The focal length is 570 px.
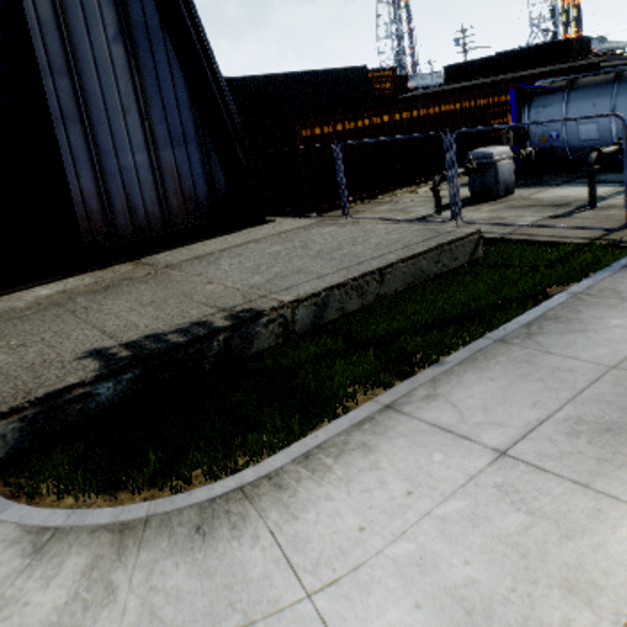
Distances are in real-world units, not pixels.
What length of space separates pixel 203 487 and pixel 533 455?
269 cm

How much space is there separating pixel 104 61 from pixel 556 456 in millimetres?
11437

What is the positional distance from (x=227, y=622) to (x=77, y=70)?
11.2 meters

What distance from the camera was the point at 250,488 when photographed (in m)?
4.80

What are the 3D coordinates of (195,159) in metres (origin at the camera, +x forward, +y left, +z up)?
(13.22, 2.80, 3.70)

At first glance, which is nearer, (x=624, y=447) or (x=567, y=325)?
(x=624, y=447)

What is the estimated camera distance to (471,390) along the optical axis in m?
5.72

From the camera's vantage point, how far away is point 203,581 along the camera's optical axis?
3.93 m

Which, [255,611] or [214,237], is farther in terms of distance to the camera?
[214,237]

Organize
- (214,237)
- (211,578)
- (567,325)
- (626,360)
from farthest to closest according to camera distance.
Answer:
(214,237)
(567,325)
(626,360)
(211,578)

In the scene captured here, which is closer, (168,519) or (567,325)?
(168,519)

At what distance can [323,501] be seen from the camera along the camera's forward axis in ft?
14.8

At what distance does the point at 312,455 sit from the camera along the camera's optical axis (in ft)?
16.8

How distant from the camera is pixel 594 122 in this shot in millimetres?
16879

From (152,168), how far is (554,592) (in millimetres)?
11586

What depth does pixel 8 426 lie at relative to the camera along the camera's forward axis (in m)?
5.89

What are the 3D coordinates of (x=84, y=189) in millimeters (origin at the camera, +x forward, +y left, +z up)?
(11835, 4826, 2660)

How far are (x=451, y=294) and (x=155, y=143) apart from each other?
25.5 feet

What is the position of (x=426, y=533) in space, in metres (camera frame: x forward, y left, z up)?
(4.01, -0.77, -1.46)

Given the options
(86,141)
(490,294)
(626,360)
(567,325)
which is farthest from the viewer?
(86,141)

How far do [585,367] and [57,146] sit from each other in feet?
33.8

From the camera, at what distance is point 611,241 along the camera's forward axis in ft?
32.4

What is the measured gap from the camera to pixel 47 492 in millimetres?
5468
